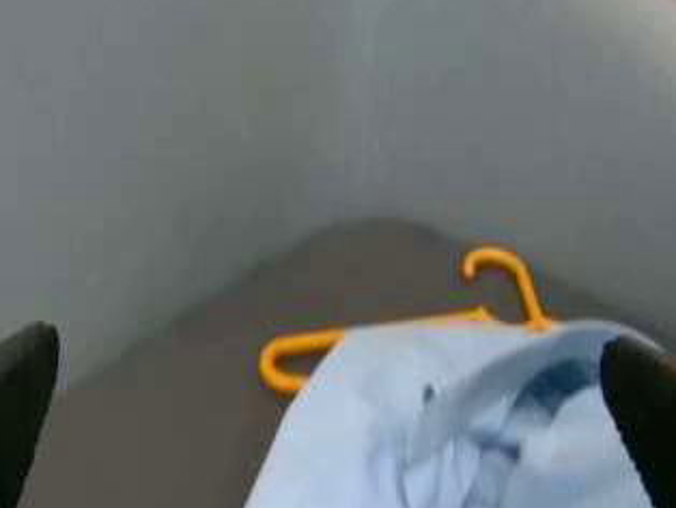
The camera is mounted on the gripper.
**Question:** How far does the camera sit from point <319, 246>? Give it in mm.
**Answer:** 776

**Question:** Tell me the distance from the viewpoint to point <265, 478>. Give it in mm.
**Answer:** 417

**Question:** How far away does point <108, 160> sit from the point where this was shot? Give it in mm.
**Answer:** 581

